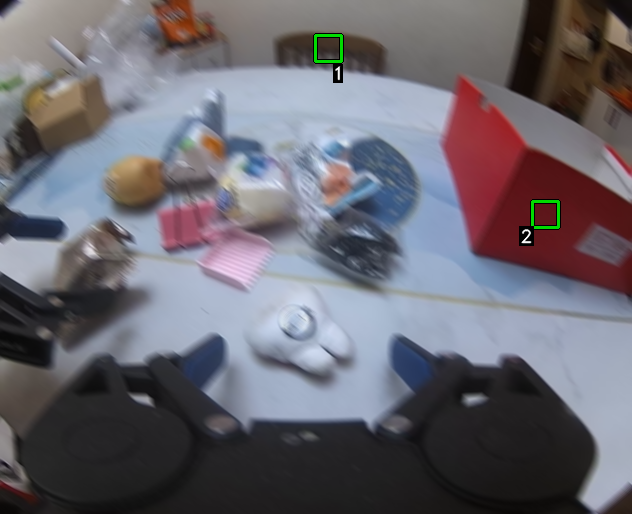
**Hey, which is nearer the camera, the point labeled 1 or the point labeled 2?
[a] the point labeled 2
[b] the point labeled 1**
[a]

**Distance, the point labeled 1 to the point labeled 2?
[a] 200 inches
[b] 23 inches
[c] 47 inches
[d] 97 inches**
[c]

